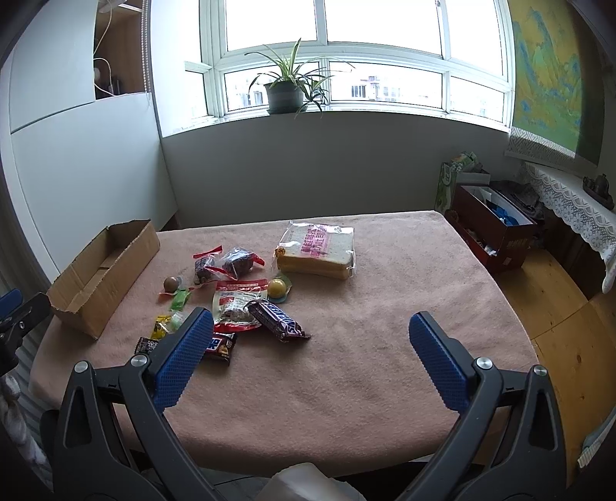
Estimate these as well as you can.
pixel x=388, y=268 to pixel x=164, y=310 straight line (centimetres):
33.0
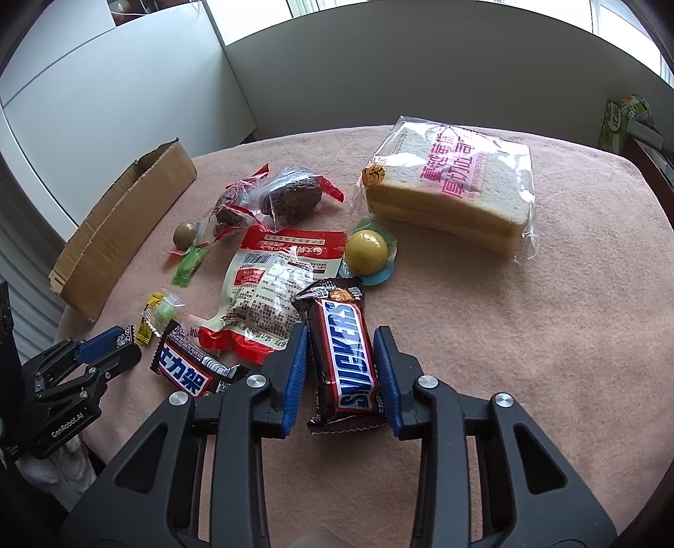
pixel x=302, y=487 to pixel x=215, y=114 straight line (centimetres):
77.5
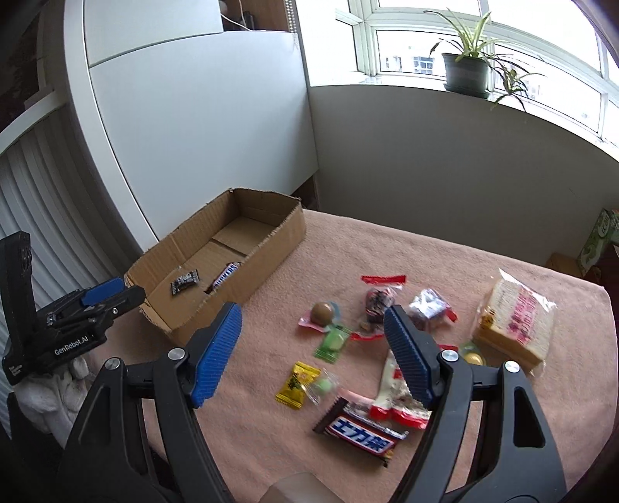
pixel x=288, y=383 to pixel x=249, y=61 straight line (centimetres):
62.6
